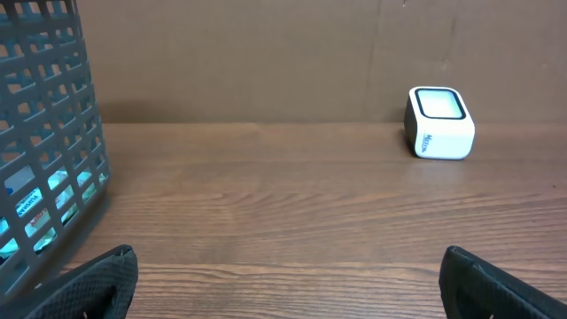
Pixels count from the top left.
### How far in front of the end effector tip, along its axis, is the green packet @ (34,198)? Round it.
Around 5 inches

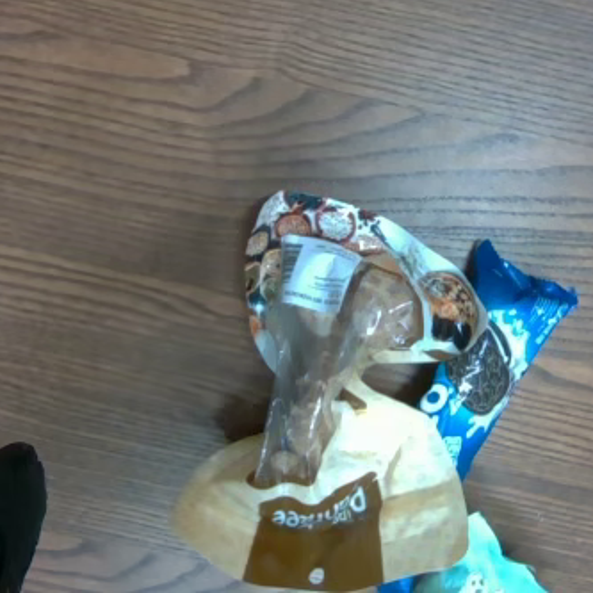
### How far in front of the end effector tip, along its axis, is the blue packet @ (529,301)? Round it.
Around 8 inches

